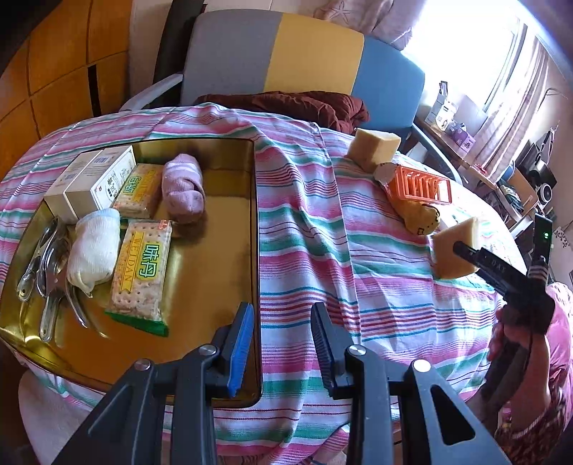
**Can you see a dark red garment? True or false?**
true

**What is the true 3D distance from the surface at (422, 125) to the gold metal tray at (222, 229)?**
137.4 cm

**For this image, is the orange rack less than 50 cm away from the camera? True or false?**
true

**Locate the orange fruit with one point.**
The camera can't see the orange fruit from here.

